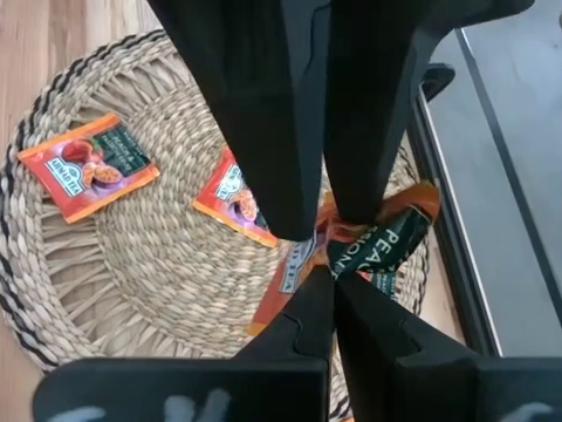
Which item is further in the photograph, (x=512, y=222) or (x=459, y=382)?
(x=512, y=222)

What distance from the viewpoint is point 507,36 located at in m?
2.44

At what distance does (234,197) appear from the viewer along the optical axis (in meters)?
0.33

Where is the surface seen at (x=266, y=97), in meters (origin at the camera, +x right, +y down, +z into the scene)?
(-0.003, -0.024, 0.081)

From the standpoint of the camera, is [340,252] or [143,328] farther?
[143,328]

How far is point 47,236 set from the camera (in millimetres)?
274

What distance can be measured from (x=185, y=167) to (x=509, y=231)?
1923 mm

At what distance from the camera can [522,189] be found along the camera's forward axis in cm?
196.3

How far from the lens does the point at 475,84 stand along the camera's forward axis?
214.6cm

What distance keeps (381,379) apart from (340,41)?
0.10 metres

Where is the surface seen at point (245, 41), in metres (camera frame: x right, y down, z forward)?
(-0.007, -0.036, 0.080)

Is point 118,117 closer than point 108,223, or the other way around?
point 108,223

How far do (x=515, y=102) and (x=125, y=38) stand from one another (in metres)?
2.47

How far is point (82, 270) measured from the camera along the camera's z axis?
274mm

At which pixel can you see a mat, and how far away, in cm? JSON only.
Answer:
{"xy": [172, 199], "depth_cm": 31.4}

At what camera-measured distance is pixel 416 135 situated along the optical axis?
43.5 cm

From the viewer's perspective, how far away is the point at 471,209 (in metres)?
1.78

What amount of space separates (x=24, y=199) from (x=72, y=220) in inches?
1.42
